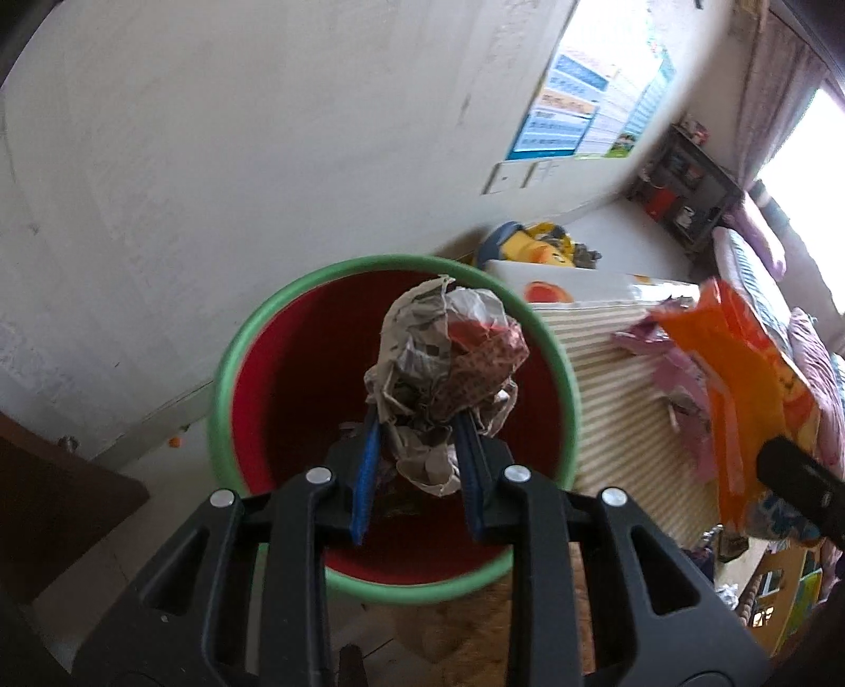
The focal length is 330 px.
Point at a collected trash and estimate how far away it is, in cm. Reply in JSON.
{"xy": [450, 351], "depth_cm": 9.9}
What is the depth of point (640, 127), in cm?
103.0
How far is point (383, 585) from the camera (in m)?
0.127
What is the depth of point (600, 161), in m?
1.044
